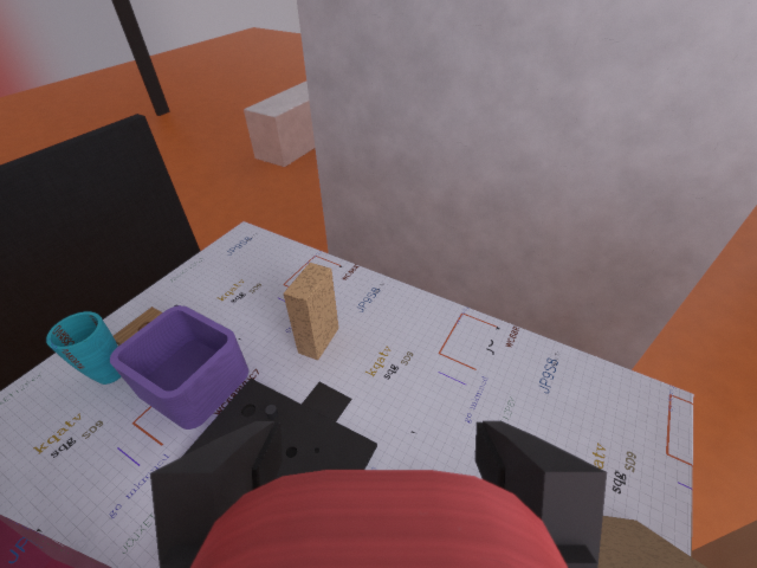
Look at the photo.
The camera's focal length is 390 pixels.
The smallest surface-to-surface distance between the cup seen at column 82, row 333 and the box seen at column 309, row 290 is 19.1 centimetres.
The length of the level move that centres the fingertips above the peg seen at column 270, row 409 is 17.9 centimetres.
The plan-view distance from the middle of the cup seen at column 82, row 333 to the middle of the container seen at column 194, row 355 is 10.0 centimetres.
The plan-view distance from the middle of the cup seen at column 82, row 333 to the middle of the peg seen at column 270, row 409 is 21.0 centimetres.
